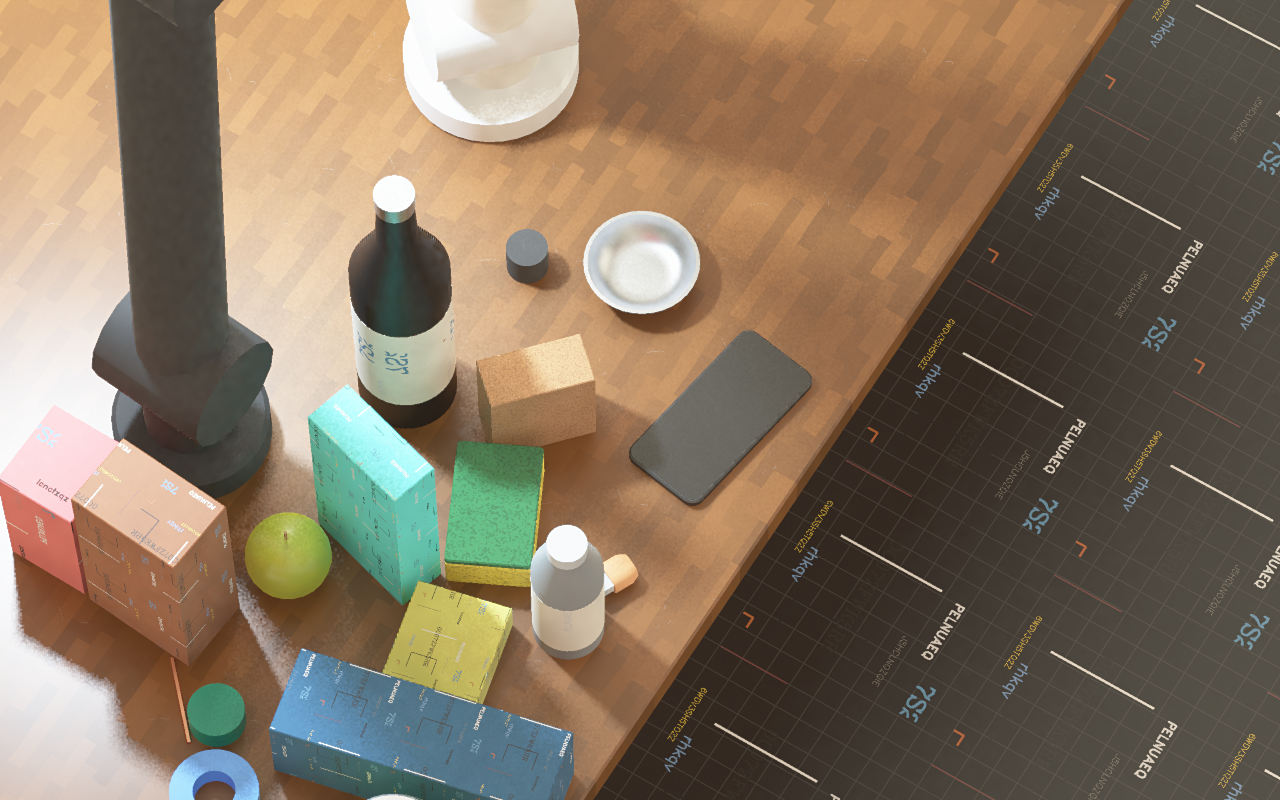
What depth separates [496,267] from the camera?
14.766 ft

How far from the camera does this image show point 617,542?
4393 millimetres

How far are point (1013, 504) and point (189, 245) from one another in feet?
3.913

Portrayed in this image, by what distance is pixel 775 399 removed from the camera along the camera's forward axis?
4.440 metres

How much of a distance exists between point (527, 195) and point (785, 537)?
66.0 cm

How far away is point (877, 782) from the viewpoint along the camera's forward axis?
4.981 m

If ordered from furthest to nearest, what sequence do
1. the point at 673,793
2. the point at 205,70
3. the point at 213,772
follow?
the point at 673,793
the point at 213,772
the point at 205,70

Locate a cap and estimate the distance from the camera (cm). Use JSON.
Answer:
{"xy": [527, 256], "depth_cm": 447.2}

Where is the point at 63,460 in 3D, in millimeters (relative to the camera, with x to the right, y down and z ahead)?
(-426, 45, 4286)

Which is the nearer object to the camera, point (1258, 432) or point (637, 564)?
point (637, 564)

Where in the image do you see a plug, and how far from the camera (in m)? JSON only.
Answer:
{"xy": [618, 573], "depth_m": 4.362}

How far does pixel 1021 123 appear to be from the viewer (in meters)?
4.560

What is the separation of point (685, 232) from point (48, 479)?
0.549 metres

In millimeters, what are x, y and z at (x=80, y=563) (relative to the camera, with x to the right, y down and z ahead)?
(-417, 122, 4328)

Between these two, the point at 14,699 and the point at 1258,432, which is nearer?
the point at 14,699

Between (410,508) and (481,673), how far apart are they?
151mm

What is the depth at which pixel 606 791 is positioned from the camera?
16.327 ft

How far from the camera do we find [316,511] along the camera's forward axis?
4405 mm

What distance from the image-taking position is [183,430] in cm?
429.7
